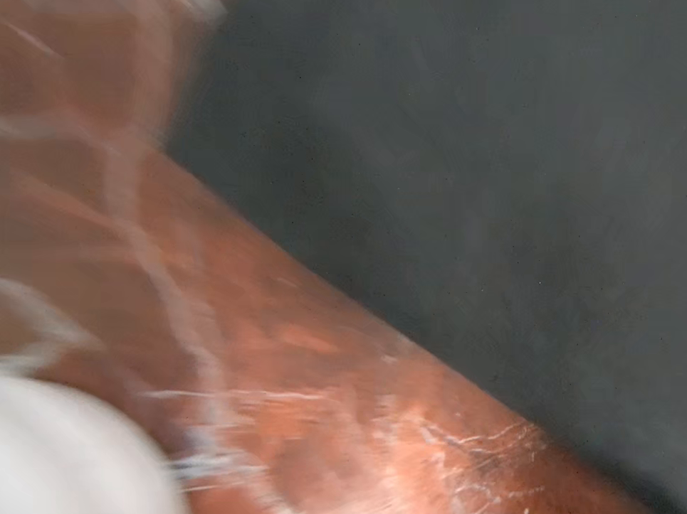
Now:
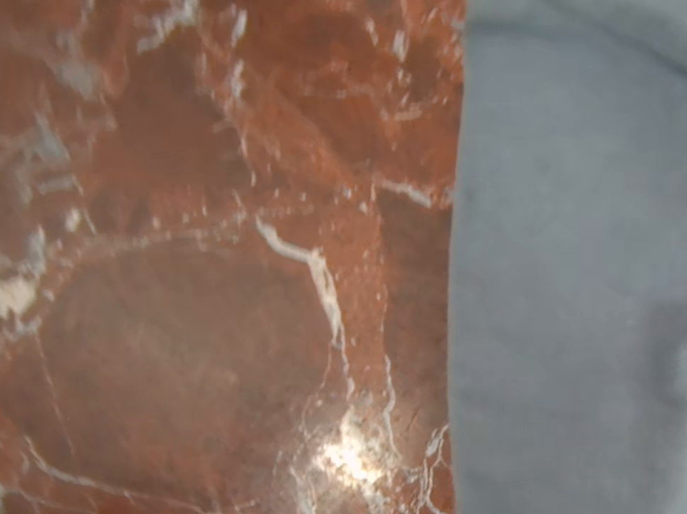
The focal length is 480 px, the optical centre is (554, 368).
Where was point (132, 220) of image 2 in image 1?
out of view
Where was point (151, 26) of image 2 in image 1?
out of view
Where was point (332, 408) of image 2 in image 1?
out of view
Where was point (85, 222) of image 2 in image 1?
out of view
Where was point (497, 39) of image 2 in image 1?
out of view
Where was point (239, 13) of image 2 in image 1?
out of view
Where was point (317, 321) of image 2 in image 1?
out of view
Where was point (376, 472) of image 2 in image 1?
out of view
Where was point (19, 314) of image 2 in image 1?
out of view
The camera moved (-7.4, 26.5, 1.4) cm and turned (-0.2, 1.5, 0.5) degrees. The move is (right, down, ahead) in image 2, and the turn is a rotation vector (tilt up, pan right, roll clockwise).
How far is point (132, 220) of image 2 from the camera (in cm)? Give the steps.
Match in image 1: out of view, so can't triangulate
Depth by eye: about 13.0 cm
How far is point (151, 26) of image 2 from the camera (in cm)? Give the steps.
Match in image 1: out of view, so can't triangulate
Depth by eye: about 12.7 cm
